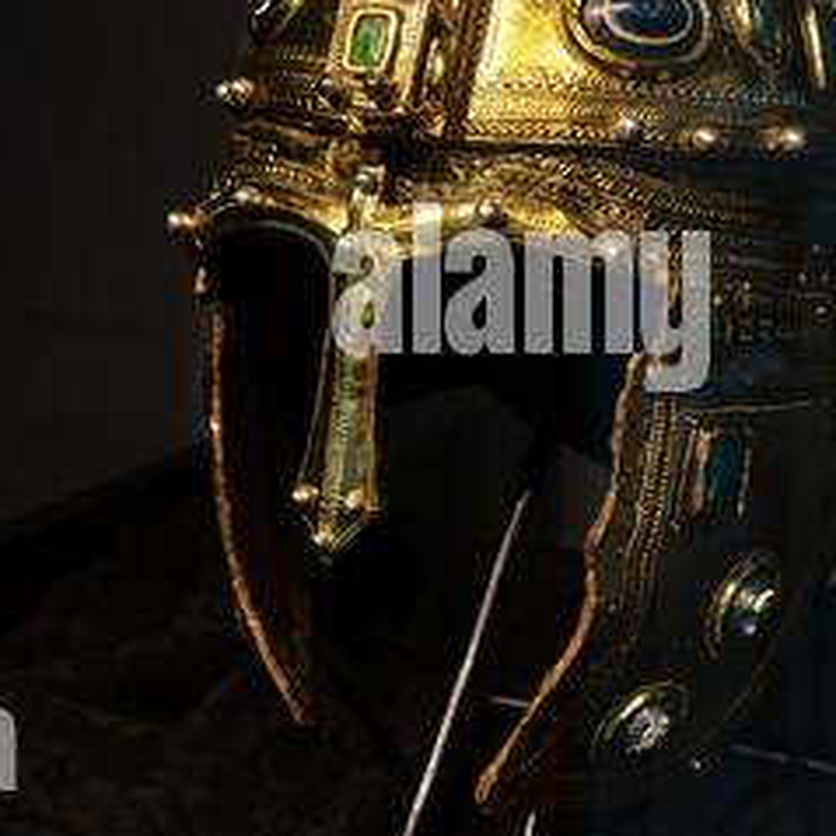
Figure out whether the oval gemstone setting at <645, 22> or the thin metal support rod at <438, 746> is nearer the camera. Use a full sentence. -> Comparing the thin metal support rod at <438, 746> with the oval gemstone setting at <645, 22>, the nearer to the camera is the oval gemstone setting.
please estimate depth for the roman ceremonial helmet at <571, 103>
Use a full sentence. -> The z-distance from the camera to the roman ceremonial helmet at <571, 103> is 71.9cm.
